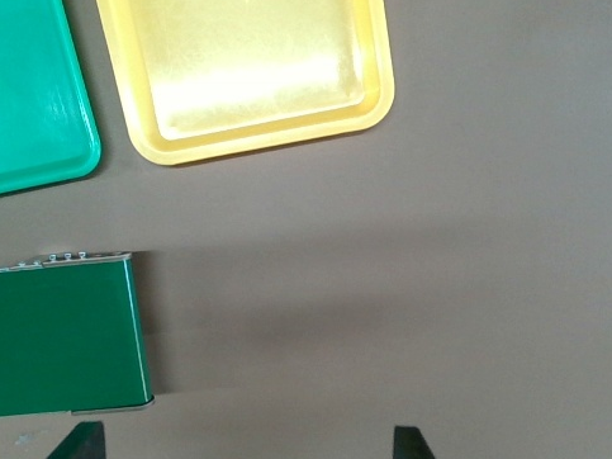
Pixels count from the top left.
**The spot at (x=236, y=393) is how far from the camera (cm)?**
It's roughly 55.2 cm from the lens.

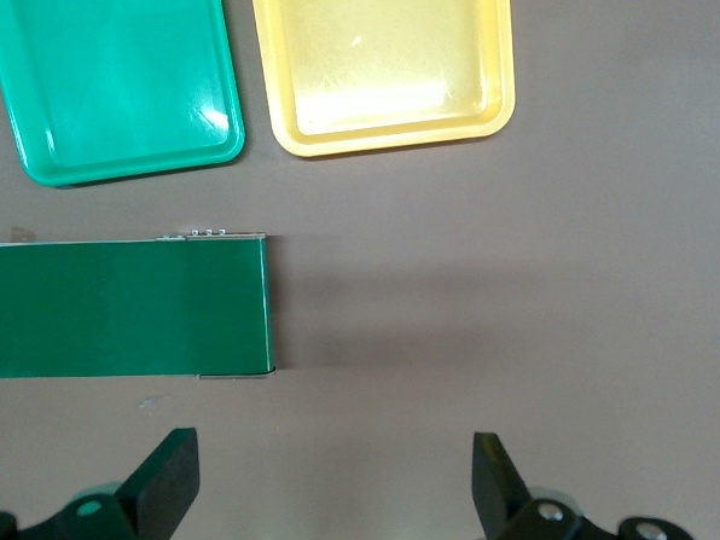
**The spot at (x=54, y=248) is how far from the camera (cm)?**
It's roughly 49.4 cm from the lens.

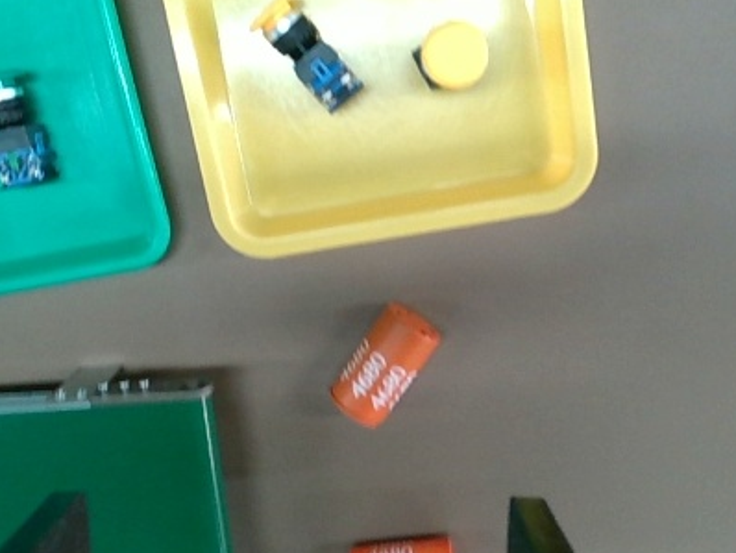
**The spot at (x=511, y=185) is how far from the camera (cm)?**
It's roughly 49.7 cm from the lens.

